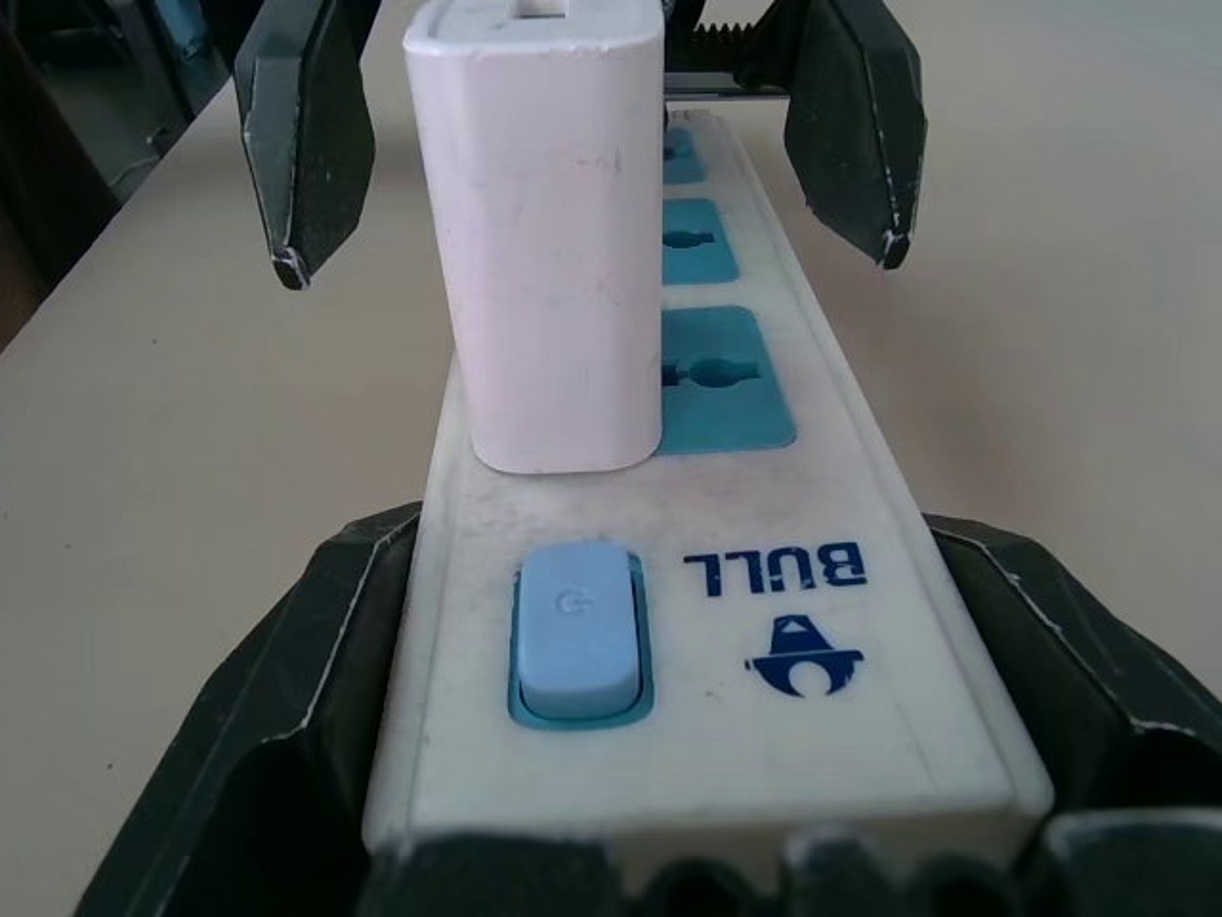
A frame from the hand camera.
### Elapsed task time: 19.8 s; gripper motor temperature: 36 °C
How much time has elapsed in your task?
19.8 s have elapsed in the task.

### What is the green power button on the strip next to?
The power button is light blue, not green, and it sits next to the dark blue lettering and logo.

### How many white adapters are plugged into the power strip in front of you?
There is one white adapter on the power strip.

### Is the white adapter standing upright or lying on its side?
The white adapter is standing upright on the power strip.

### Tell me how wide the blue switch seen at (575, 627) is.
1.1 centimeters

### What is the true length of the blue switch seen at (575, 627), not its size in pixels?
1.7 centimeters

